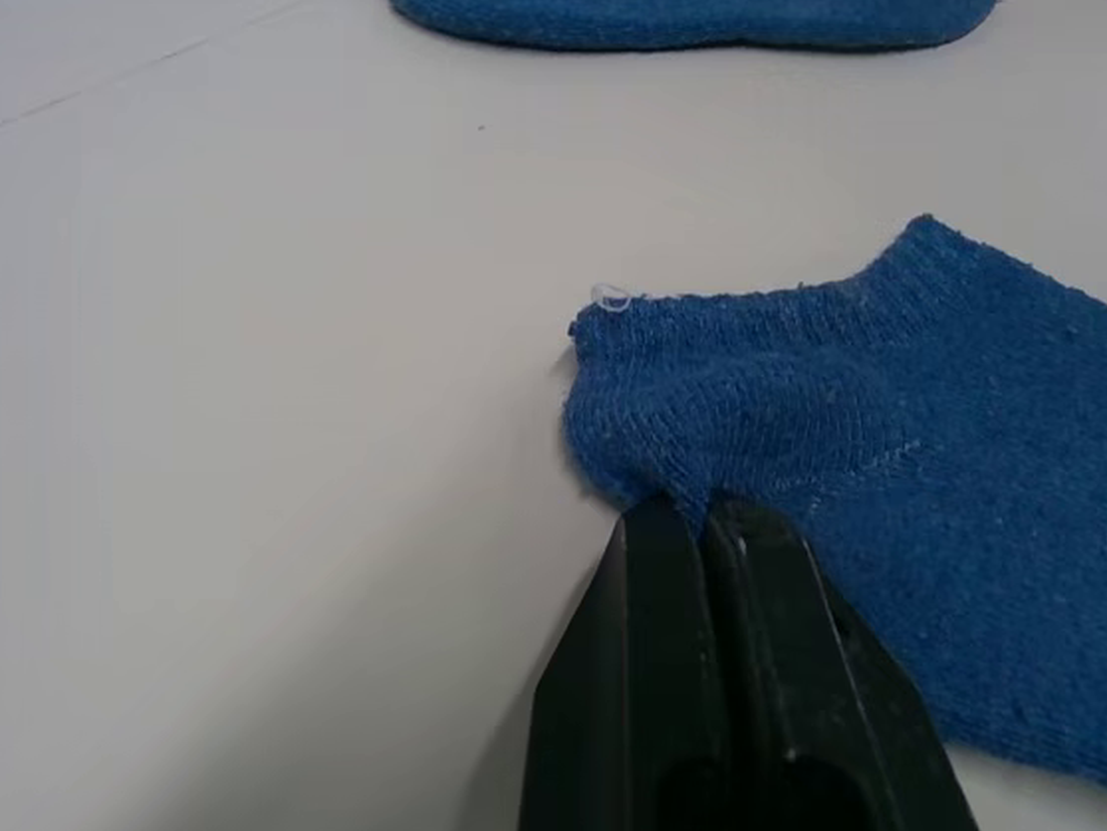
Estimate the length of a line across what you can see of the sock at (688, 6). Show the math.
Real size ≈ 16.9 cm
Endpoints: (395, 6), (990, 6)
Size in the image = 990 - 395 = 595 px
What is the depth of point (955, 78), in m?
0.204
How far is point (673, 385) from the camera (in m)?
0.105
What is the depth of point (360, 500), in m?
0.103
